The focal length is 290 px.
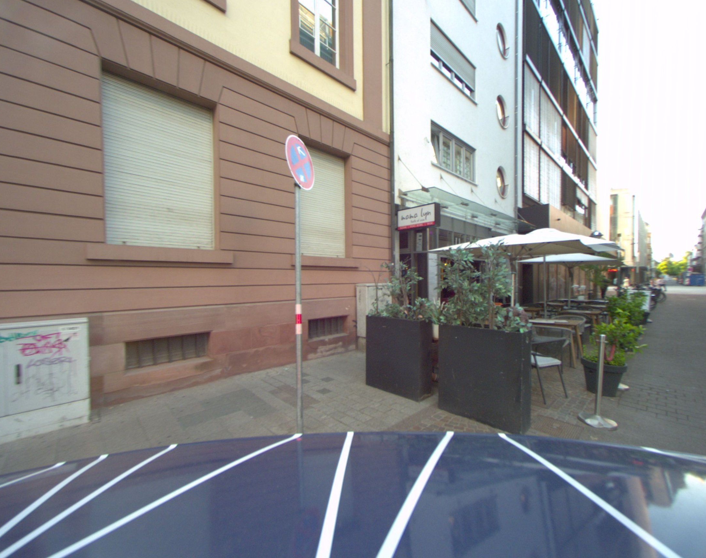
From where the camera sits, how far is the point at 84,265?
3.26 metres

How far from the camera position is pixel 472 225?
1005cm

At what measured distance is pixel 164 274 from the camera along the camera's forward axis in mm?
3789

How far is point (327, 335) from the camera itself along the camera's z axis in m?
5.95

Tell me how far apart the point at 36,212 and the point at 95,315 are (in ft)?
3.92

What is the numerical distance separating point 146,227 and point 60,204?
2.68 ft

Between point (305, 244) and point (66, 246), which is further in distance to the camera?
point (305, 244)

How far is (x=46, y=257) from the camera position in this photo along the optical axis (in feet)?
10.2

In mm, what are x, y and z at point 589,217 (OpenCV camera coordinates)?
(19154, -4945, 24096)

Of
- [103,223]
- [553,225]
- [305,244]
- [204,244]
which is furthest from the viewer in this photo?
[553,225]

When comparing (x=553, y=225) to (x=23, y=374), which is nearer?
(x=23, y=374)

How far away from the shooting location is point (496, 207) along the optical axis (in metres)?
11.4

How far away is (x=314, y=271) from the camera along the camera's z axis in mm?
5384

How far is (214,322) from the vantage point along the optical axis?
13.8ft

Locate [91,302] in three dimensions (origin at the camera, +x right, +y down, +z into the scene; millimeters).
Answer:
(-2988, 267, 3336)

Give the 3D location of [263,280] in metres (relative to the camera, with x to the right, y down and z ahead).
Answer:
(-1.46, 0.03, 4.78)

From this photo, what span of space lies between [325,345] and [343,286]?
1.22 metres

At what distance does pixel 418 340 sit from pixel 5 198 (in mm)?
4520

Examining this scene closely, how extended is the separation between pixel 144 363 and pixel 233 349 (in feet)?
3.64

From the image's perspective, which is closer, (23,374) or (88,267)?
(23,374)

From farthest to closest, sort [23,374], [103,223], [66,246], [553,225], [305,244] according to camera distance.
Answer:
[553,225] → [305,244] → [103,223] → [66,246] → [23,374]

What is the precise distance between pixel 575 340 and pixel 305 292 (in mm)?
5193

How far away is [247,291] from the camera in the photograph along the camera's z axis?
461 centimetres
